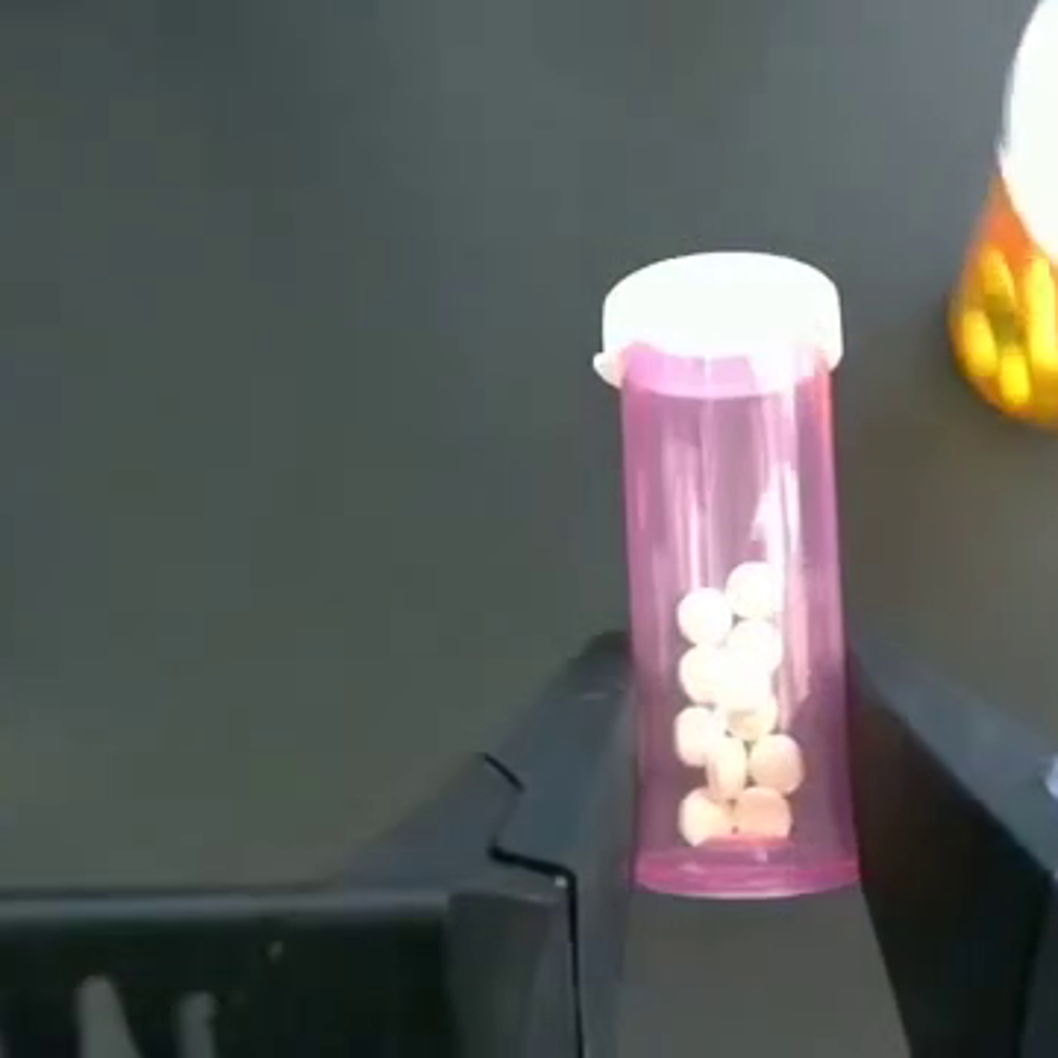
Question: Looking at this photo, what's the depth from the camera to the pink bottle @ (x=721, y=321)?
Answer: 9.5 centimetres.

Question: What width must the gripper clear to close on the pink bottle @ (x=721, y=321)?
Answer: 2.1 centimetres.

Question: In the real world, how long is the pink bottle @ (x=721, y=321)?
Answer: 6.2 centimetres.

